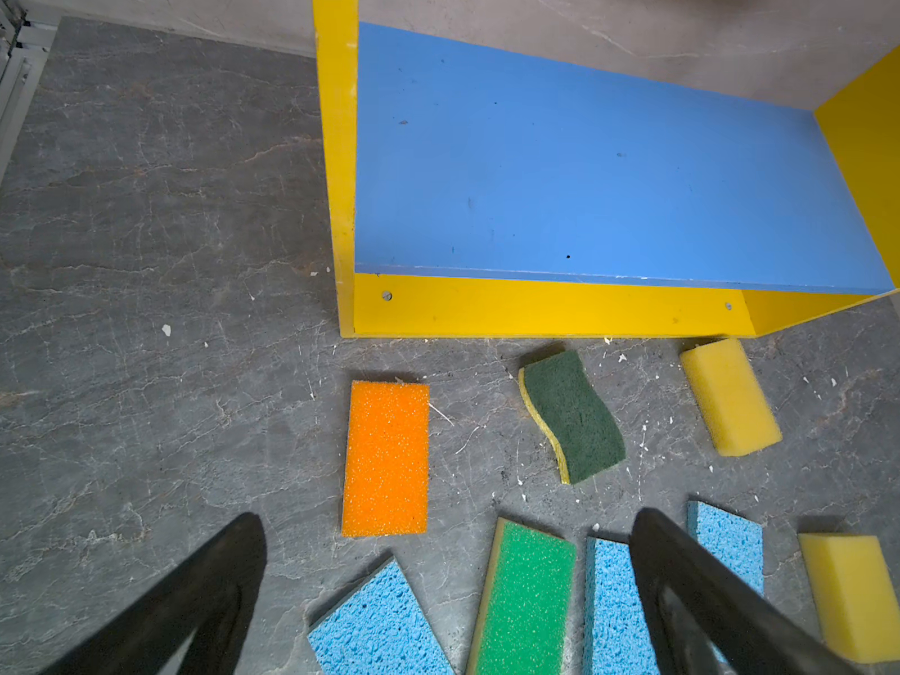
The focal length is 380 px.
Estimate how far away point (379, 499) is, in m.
0.306
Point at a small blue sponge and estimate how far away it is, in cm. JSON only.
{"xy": [729, 535], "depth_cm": 37.3}
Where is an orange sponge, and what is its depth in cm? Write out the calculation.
Position in the image: (388, 409)
Endpoints: (346, 458), (427, 462)
Span in the image = √((427 − 346)² + (462 − 458)²) = 81 px
True span ≈ 6.7 cm
Depth = focal length × true span ÷ span in the image = 380 × 6.7 ÷ 81 = 31.4 cm
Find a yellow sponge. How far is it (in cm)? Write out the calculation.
Position in the image: (737, 413)
Endpoints: (700, 409), (759, 386)
Span in the image = √((759 − 700)² + (409 − 386)²) = 63 px
True span ≈ 6.9 cm
Depth = focal length × true span ÷ span in the image = 380 × 6.9 ÷ 63 = 41.6 cm
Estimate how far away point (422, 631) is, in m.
0.290
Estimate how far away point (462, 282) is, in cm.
39.6
